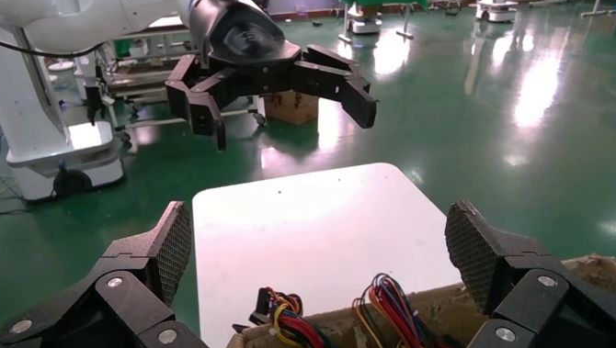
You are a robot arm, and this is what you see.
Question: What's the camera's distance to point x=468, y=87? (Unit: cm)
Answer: Close to 377.5 cm.

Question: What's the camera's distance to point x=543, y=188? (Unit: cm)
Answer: Close to 230.1 cm.

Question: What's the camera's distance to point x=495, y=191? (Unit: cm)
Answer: Close to 229.4 cm.

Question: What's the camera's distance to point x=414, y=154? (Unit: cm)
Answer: Close to 269.9 cm.

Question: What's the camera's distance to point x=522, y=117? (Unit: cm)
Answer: Close to 316.9 cm.

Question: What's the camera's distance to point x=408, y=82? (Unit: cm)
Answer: Close to 392.5 cm.

